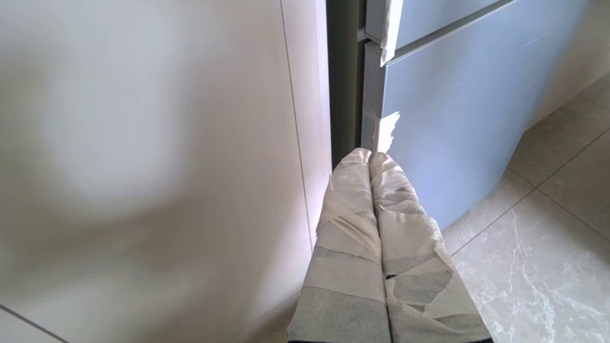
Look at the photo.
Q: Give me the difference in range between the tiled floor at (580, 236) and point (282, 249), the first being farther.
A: Roughly 0.342 m
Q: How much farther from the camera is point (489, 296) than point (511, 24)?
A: Roughly 0.434 m
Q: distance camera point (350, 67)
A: Roughly 0.592 m
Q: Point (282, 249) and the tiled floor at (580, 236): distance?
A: Roughly 0.994 m
